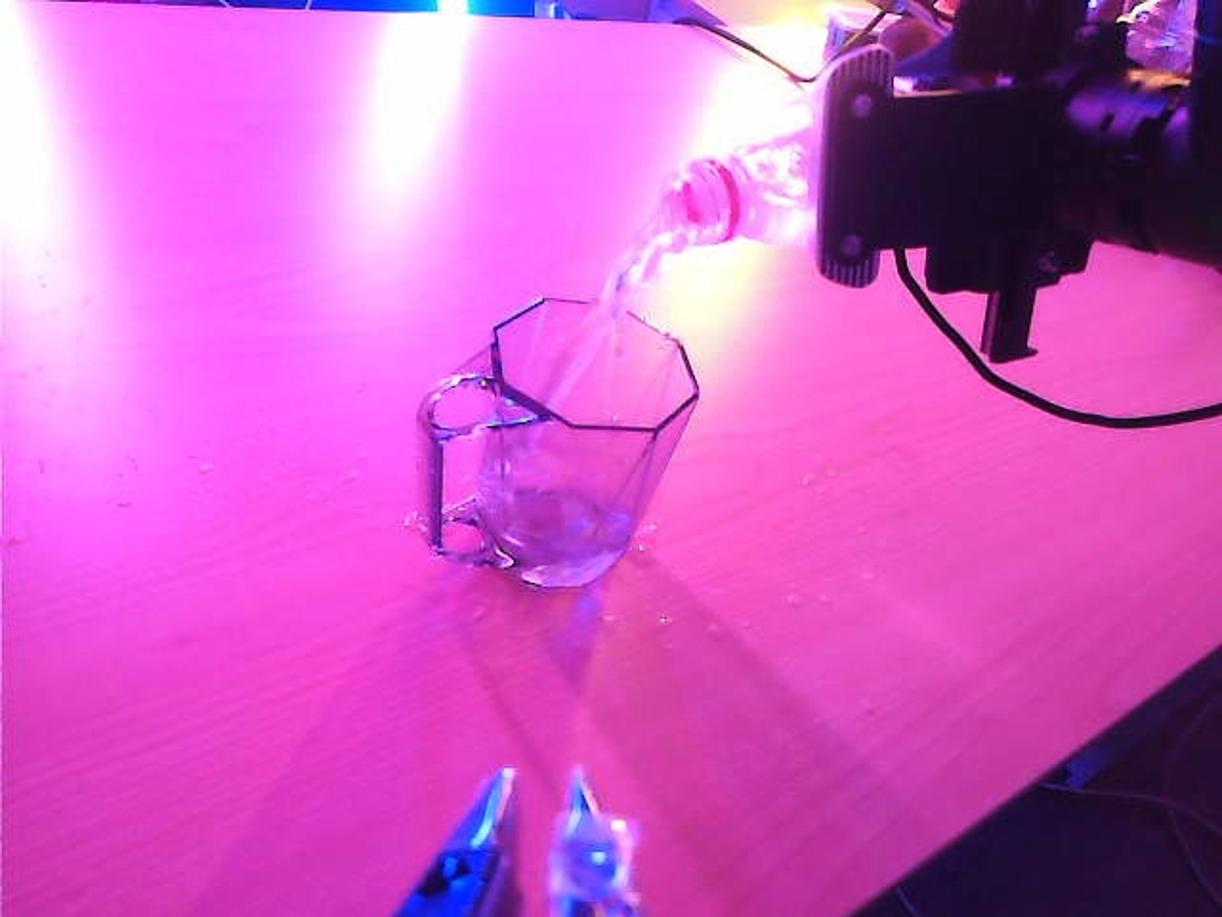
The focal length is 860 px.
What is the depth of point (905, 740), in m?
0.368
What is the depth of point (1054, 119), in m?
0.301
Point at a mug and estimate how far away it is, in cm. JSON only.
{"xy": [554, 430], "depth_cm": 30.6}
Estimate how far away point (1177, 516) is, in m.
0.534
